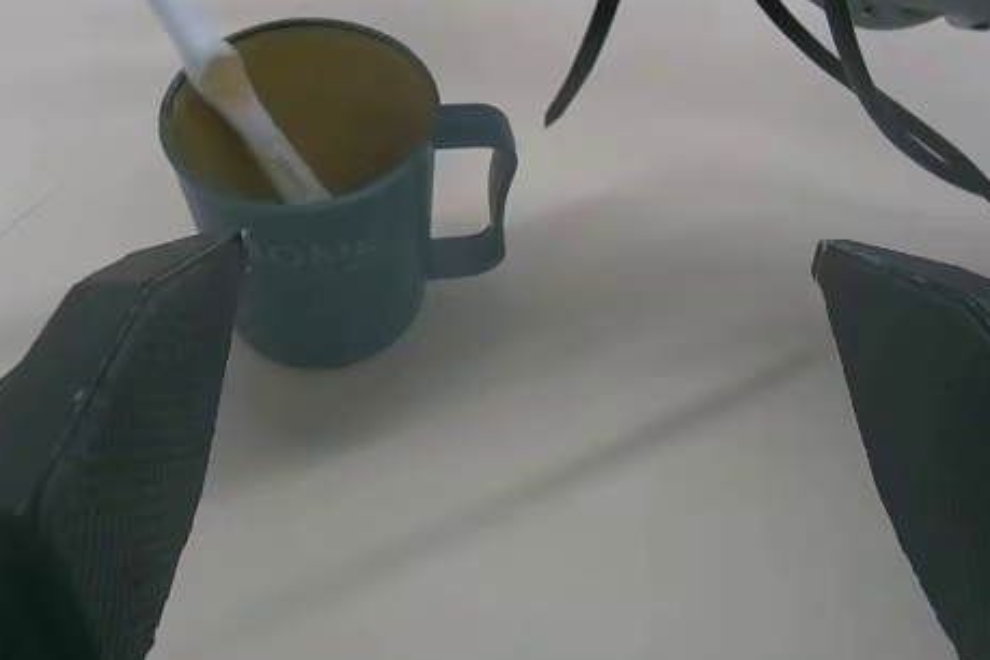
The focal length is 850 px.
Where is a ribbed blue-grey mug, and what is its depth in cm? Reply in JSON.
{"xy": [337, 275], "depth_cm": 24.9}
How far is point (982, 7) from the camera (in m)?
0.245
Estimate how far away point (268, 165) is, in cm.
24.6
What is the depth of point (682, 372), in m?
0.289
